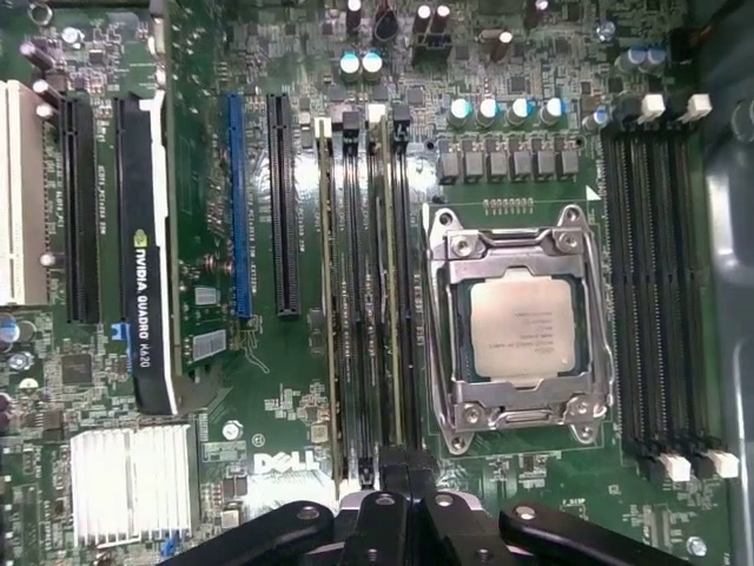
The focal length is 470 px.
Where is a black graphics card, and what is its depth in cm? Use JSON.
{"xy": [147, 236], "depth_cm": 12.4}
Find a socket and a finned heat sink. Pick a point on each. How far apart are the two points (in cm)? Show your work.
Socket: pixel (524, 324), depth ≈ 19.3 cm
Finned heat sink: pixel (130, 478), depth ≈ 17.8 cm
Difference across the image ≈ 16.7 cm
Depth difference = 19.3 - 17.8 = 1.5 cm
Total distance = sqrt(difference across the image^2 + depth difference^2) = sqrt(16.7^2 + 1.5^2) = 16.8 cm
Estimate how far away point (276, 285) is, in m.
0.192
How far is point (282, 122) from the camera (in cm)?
19.0
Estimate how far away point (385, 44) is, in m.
0.201
